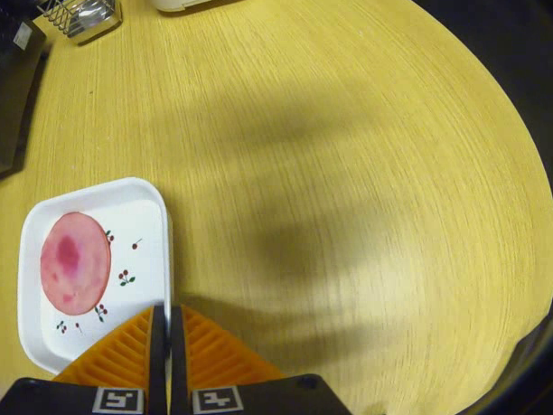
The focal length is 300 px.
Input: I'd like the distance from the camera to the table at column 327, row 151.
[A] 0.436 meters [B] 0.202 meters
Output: B
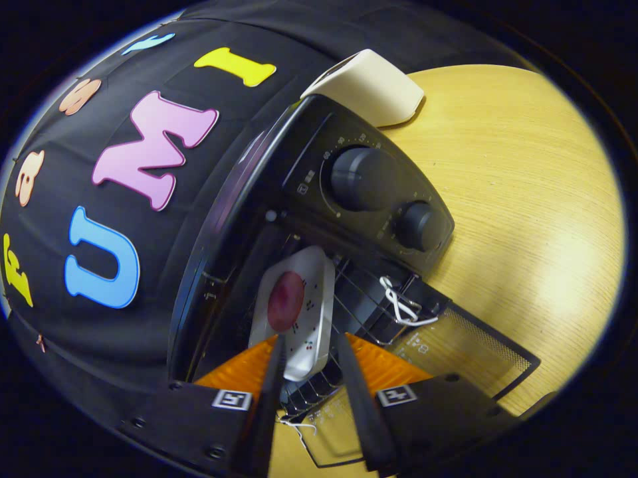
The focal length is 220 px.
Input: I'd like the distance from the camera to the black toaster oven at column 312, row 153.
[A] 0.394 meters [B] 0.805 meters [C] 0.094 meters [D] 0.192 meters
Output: C
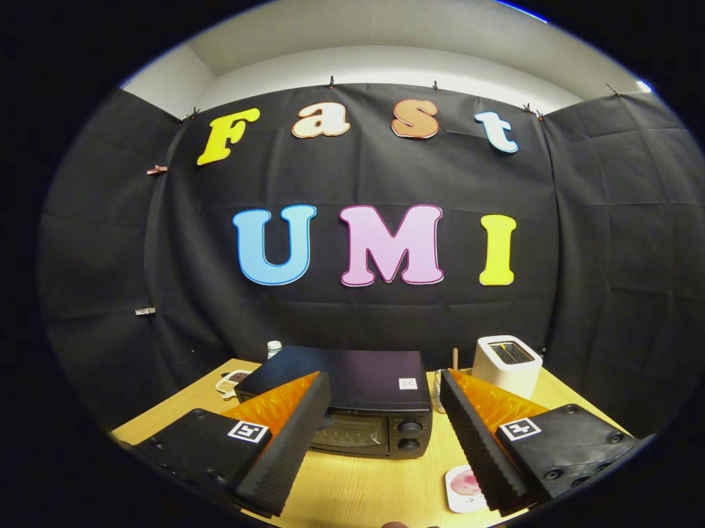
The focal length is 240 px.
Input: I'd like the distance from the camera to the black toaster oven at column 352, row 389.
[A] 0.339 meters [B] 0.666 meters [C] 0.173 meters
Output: A
